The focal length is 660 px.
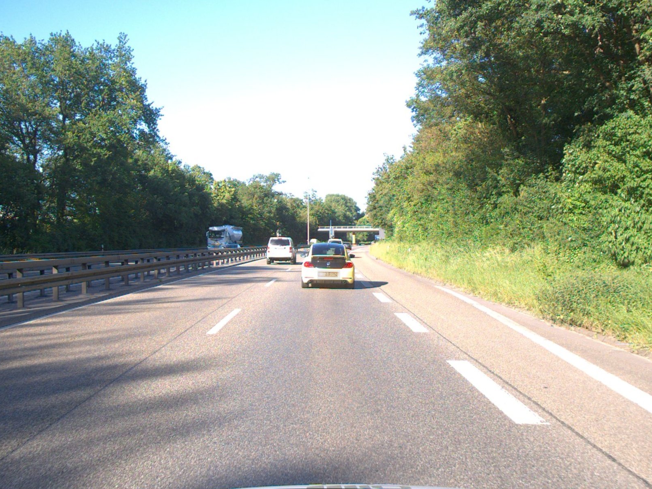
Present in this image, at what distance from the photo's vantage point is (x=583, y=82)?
22114mm

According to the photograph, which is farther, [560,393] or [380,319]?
[380,319]

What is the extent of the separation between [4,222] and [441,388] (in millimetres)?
49413

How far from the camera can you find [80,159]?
66.5 metres

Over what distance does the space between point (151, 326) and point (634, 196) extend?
14353 mm

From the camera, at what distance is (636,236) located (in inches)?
723

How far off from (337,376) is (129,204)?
239ft

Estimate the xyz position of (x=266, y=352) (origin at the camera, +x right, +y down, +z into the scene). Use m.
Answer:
(-0.83, 1.43, 9.20)

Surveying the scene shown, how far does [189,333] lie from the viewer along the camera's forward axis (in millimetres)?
10803

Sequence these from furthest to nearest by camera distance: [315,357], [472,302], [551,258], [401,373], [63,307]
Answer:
[551,258], [472,302], [63,307], [315,357], [401,373]

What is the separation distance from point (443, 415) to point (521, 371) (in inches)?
99.2

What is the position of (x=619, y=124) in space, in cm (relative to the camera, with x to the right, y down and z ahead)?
(857, -333, 1919)

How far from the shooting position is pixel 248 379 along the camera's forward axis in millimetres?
7289

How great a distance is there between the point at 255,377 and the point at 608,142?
1601cm

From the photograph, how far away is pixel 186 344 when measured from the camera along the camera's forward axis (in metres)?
9.73

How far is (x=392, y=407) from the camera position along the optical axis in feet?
20.2

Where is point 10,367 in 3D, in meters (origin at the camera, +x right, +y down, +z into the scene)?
(-3.75, 1.39, 7.82)

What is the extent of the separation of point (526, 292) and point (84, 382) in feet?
36.7

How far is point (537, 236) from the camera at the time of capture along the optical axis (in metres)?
27.8

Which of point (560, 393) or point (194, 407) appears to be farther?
point (560, 393)

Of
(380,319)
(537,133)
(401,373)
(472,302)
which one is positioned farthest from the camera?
(537,133)

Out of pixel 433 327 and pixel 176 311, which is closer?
pixel 433 327

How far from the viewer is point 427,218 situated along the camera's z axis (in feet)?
168
